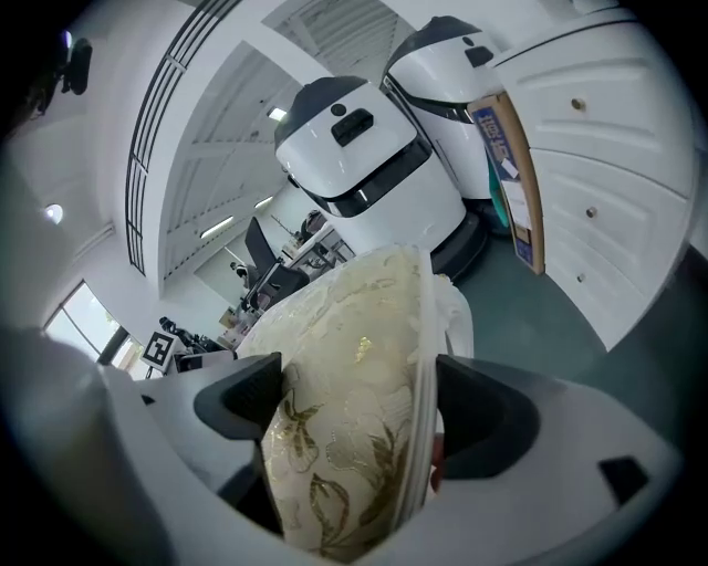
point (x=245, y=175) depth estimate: 3382 mm
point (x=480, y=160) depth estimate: 529 mm
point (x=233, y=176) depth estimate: 2995 mm
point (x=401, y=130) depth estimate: 510 mm
